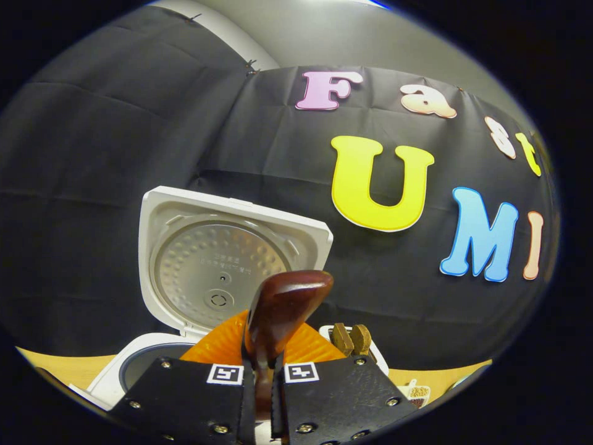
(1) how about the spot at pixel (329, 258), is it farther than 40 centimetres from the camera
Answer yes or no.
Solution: Yes.
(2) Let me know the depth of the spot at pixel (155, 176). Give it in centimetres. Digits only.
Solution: 65.0
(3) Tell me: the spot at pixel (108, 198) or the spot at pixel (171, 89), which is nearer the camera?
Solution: spot at pixel (108, 198)
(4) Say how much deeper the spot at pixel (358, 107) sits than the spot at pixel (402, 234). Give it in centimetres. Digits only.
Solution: 10.7
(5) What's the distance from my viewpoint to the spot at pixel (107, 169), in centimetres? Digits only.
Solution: 48.3
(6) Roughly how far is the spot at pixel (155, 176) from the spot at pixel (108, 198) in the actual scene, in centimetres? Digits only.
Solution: 23.4
